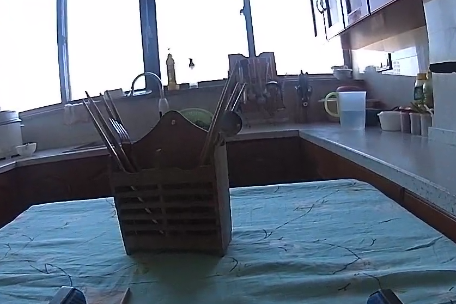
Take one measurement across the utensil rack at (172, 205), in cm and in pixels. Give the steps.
Real span ~ 18.1 cm
Edge pixels: (164, 115), (173, 251)
Apparent span = sqrt((173 - 164)**2 + (251 - 115)**2) = 136 px
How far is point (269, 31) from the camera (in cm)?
215.2
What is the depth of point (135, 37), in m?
2.077
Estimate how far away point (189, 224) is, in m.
0.404
